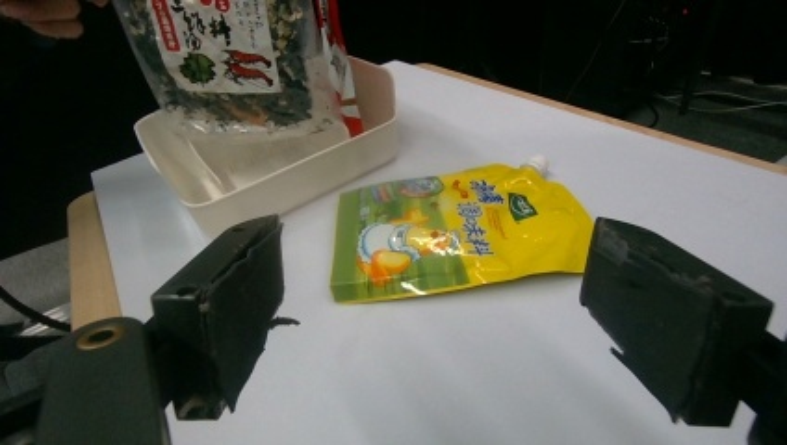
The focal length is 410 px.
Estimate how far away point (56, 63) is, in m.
1.038
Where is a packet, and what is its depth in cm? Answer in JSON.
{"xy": [479, 227], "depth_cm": 31.3}
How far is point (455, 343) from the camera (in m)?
0.257
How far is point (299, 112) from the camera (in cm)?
37.2
